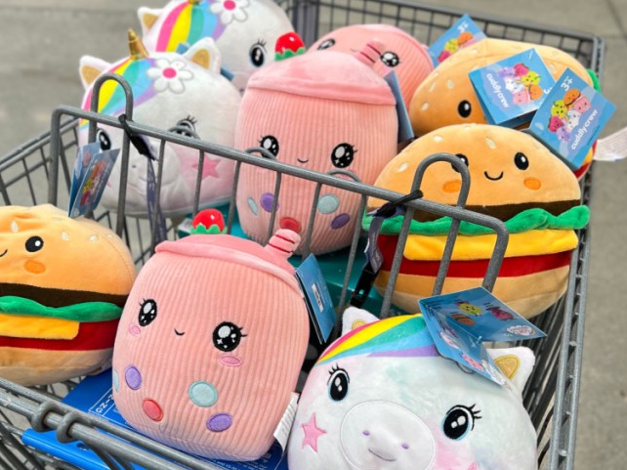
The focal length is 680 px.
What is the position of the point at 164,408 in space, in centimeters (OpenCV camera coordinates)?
(-15, 17, 66)

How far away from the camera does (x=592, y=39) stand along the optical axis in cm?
129

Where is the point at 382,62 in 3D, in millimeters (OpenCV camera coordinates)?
(106, -271, 1106)

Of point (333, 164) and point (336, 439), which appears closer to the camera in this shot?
point (336, 439)

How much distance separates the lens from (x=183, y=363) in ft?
2.16

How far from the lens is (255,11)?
117 centimetres

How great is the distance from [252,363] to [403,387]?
155 mm

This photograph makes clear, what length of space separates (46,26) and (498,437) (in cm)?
271

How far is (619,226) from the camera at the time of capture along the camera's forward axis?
206 cm

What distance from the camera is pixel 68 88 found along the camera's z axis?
7.98 feet

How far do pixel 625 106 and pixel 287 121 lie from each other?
205cm

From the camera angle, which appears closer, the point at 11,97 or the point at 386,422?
the point at 386,422

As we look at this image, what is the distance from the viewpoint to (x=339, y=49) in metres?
1.13

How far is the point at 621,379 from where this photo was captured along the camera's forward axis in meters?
1.61

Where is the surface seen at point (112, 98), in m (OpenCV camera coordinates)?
(-0.28, -0.19, 0.96)

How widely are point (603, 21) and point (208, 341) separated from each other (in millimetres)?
2909

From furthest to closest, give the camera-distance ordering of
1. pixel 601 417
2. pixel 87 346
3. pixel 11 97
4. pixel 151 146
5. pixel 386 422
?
1. pixel 11 97
2. pixel 601 417
3. pixel 151 146
4. pixel 87 346
5. pixel 386 422

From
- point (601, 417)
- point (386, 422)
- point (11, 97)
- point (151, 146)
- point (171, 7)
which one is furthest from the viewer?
point (11, 97)

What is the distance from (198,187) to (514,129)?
41 cm

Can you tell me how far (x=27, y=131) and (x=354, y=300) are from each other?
176cm

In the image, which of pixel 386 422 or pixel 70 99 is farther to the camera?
pixel 70 99

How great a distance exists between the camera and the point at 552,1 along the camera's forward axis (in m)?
3.17

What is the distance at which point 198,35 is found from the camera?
3.76 feet
